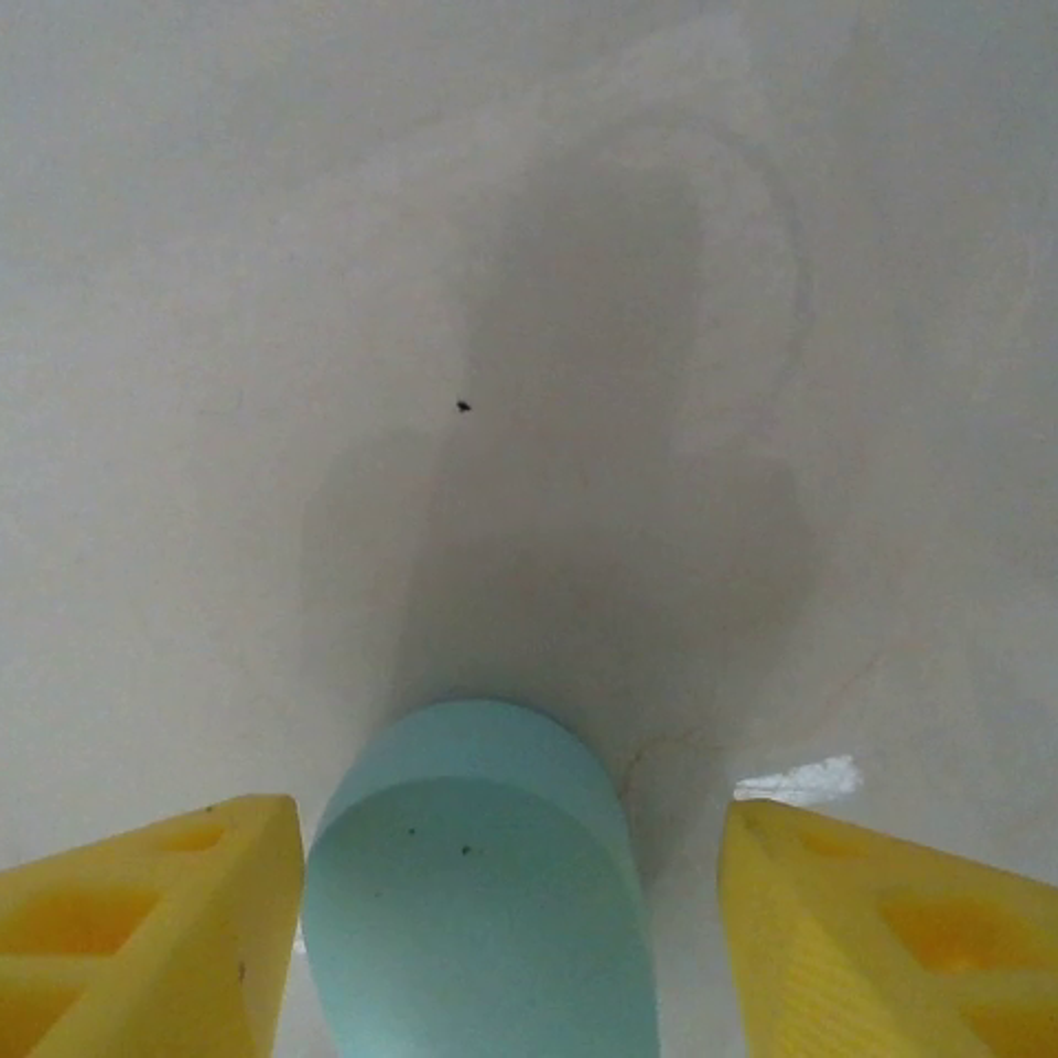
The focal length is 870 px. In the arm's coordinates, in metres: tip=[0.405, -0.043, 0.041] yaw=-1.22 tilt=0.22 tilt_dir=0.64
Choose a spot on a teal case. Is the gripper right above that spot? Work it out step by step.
Teal case: pixel (470, 851)
Where the gripper would land: (511, 835)
Gap right in the picture ~ -0.004 m
Gap up in the picture ~ -0.003 m
Picture right, in the arm's axes = (cos(yaw), sin(yaw)) = (cos(-1.22), sin(-1.22)) = (0.344, -0.939)
Picture up, in the arm's axes = (-sin(yaw), cos(yaw)) = (0.939, 0.344)
Move = gap right * picture right + gap up * picture up = -0.004 * (0.344, -0.939) + (-0.003) * (0.939, 0.344) = (-0.004, 0.003) m
Goal = tip + move = (0.405, -0.043) + (-0.004, 0.003) = (0.401, -0.040) m
Distance to move = sqrt((-0.004)**2 + 0.003**2) = 0.005 m
Lined up (within 0.02 m)? 0.005 < 0.02, so yes
